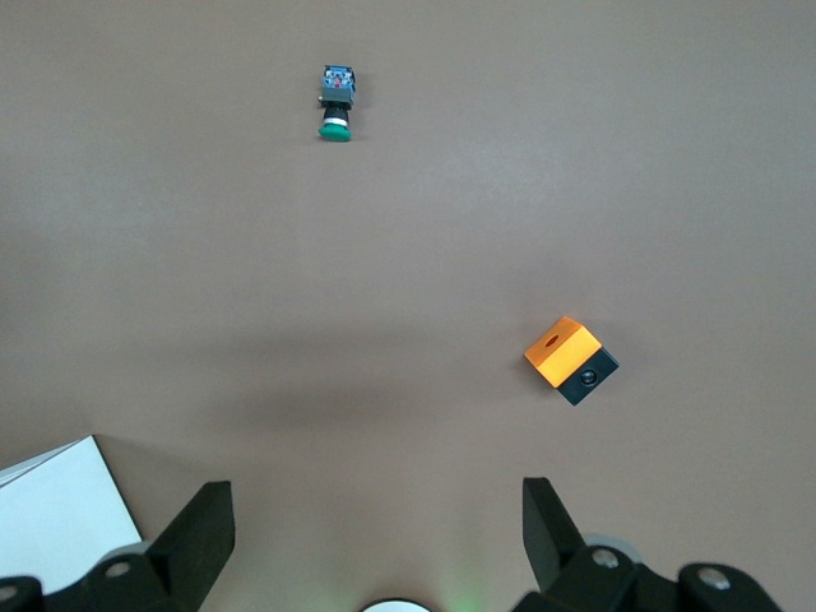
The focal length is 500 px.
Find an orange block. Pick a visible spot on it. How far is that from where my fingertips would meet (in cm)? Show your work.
Where the fingertips would meet: at (378, 487), depth ≈ 16.4 cm
Orange block: at (568, 344), depth ≈ 55.5 cm
Ahead = object depth - fingertip depth = 55.5 - 16.4 = 39.1 cm
Right of the fingertips ≈ 18.8 cm
Down from the fingertips ≈ -1.8 cm
Total distance = √(ahead² + right² + down²) = √(39.1² + 18.8² + (-1.8)²) = 43.4 cm
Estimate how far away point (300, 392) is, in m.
0.646
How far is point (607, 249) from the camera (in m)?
0.612
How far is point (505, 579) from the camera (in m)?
0.676
